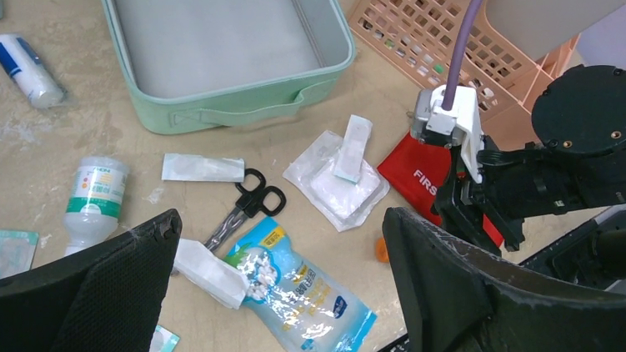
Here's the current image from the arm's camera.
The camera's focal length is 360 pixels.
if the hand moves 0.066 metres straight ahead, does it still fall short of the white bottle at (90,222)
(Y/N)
Y.
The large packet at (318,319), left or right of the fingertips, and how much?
0.019 metres to the right.
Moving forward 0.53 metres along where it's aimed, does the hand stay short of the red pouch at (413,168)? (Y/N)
N.
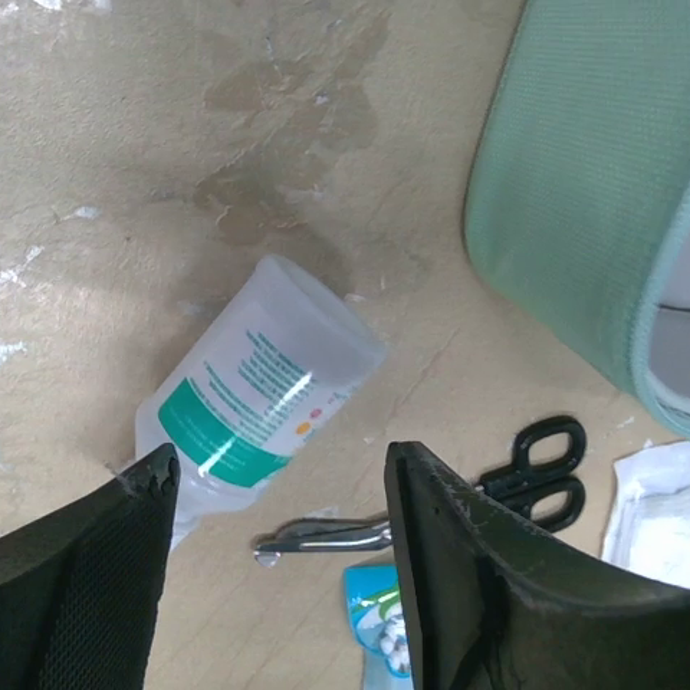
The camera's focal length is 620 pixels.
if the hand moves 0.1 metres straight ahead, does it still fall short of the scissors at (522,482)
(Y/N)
N.
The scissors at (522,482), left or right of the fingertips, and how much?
0.090 metres to the right.
